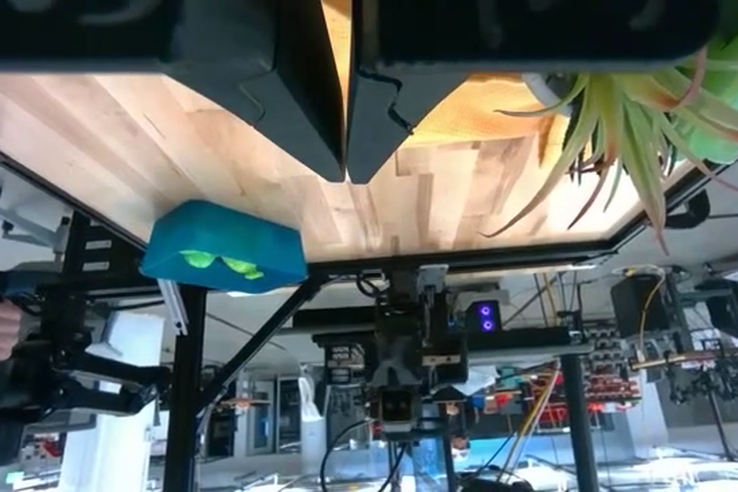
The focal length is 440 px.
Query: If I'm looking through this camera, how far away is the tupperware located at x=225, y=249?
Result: About 56 cm
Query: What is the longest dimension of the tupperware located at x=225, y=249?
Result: About 21 cm
